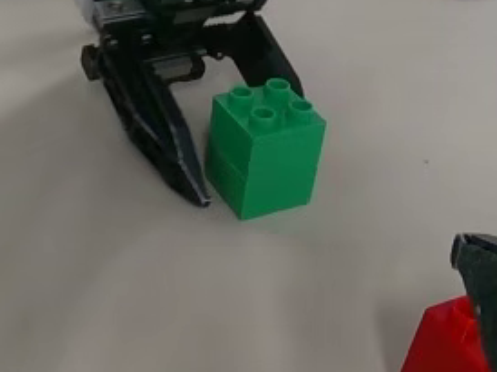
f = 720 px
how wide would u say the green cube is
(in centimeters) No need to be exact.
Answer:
approx. 4 cm
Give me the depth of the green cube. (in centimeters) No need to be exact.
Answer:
approx. 26 cm
